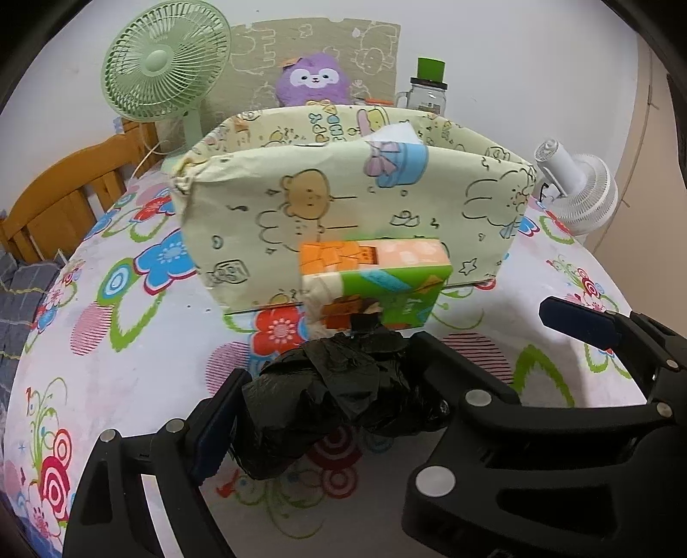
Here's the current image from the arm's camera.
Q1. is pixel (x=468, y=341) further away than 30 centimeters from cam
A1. nope

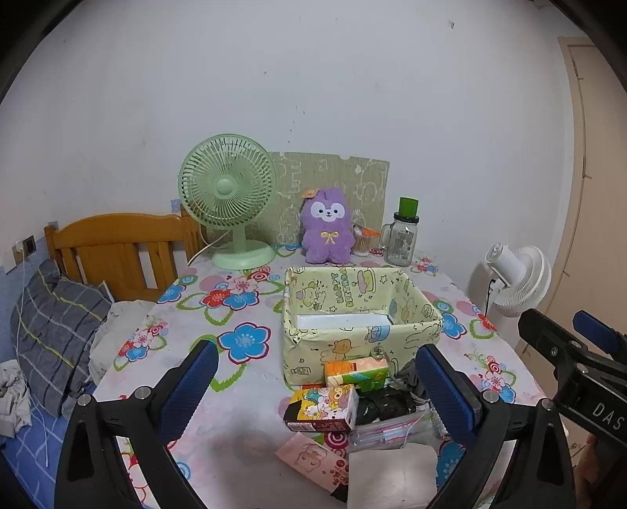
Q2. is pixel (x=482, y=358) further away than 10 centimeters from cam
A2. yep

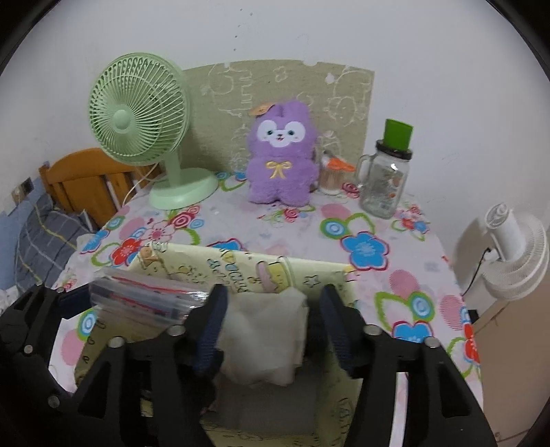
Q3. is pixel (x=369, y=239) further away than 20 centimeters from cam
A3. yep

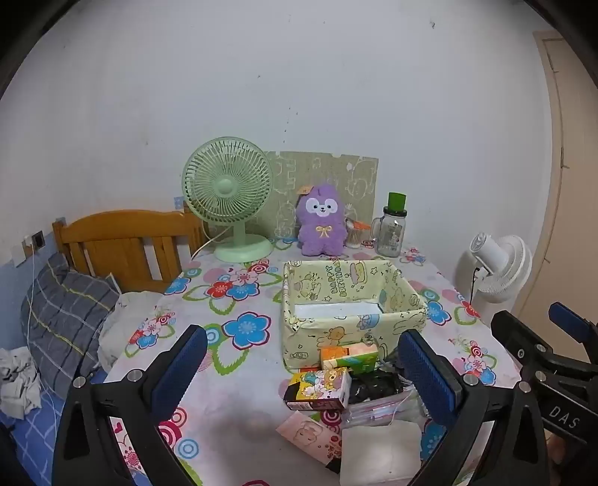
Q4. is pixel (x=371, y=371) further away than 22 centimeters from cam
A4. yep

